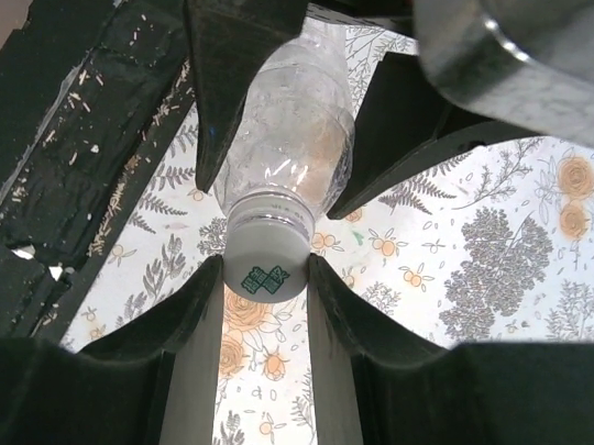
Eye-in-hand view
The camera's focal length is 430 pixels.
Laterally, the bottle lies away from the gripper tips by 0.007 metres right.
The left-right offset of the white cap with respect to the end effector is 0.002 metres right.
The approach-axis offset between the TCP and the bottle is 0.033 metres.
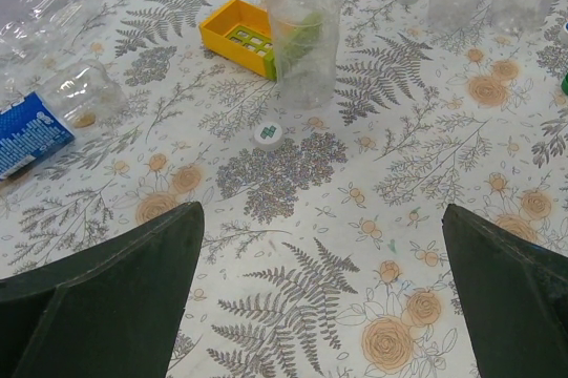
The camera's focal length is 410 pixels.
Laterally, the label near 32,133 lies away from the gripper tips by 0.277 metres left.
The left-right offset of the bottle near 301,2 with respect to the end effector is 0.021 metres left.
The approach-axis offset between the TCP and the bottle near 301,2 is 0.231 metres.
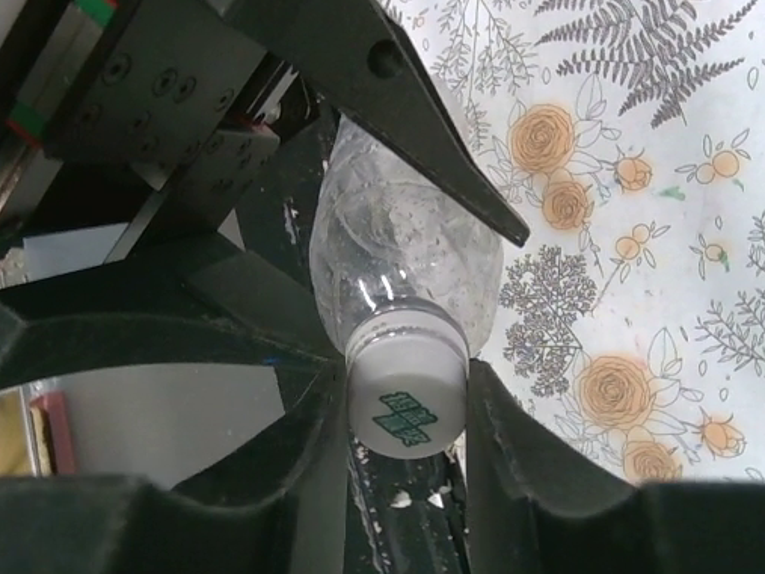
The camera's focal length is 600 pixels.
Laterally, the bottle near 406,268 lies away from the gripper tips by 0.002 metres left.
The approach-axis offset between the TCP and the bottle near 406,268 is 0.027 metres.
